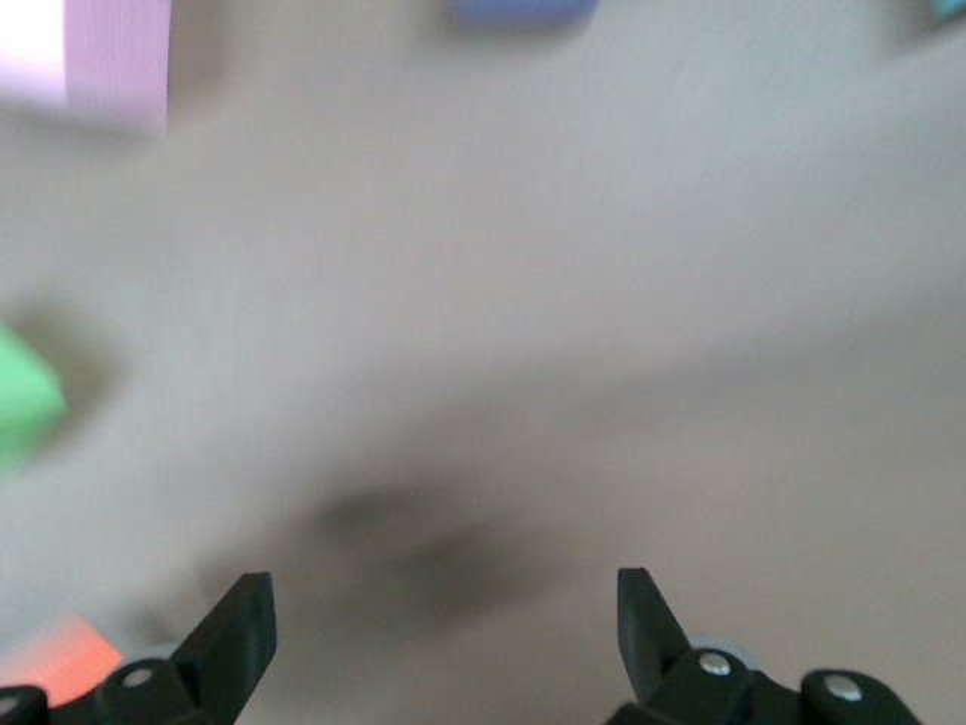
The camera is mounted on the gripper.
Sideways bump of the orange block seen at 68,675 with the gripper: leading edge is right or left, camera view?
Left.
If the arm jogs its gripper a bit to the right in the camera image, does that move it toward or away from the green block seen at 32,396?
Away from.
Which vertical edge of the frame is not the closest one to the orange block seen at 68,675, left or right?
Right.
